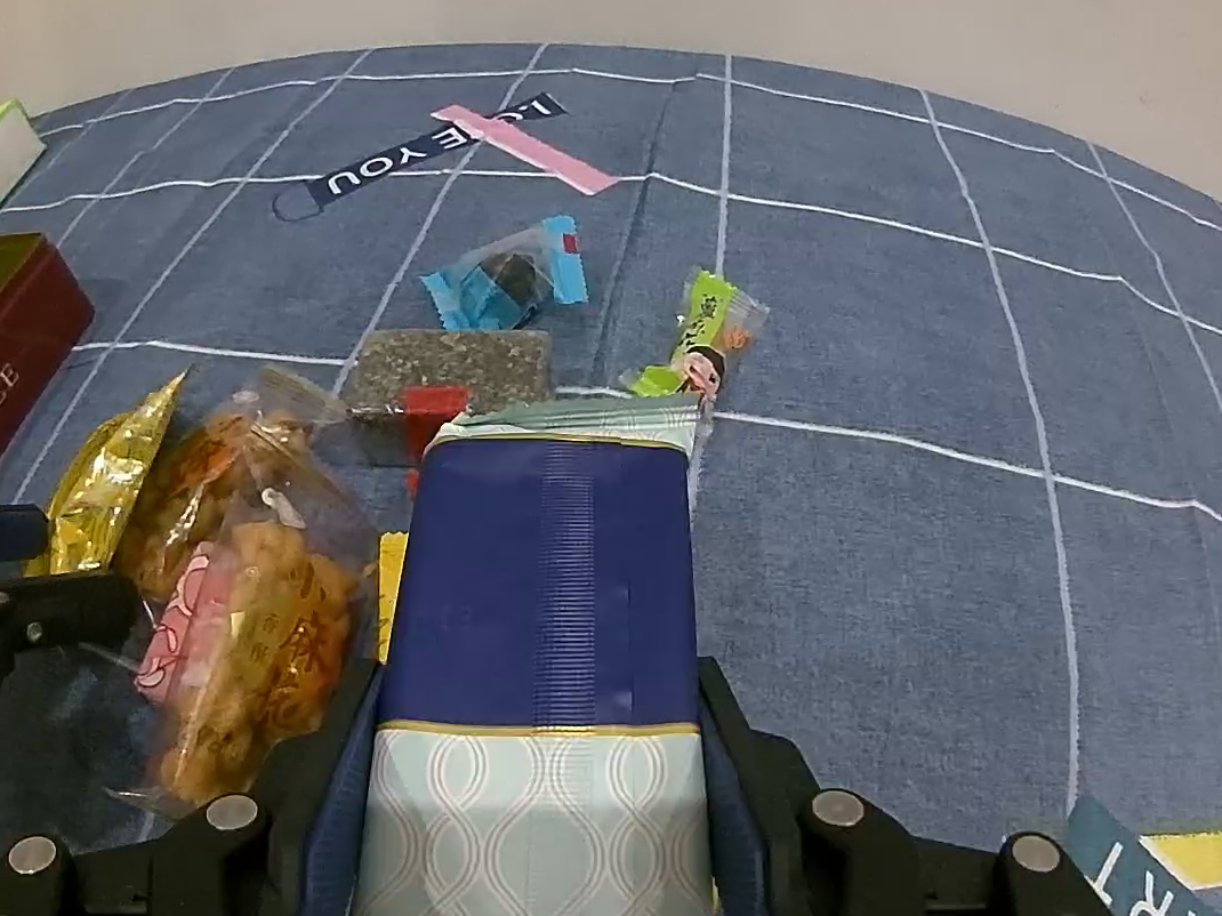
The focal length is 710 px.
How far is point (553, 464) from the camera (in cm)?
13.2
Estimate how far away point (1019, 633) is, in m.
0.166
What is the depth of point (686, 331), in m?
0.219
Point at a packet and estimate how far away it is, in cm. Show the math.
Location: (500, 283)
Opposite edges: (439, 313), (578, 254)
Size in the image = √((578 - 439)² + (313 - 254)²) = 151 px
Real size ≈ 5.3 cm
Depth = focal length × real size / size in the image = 710 × 5.3 / 151 = 24.9 cm
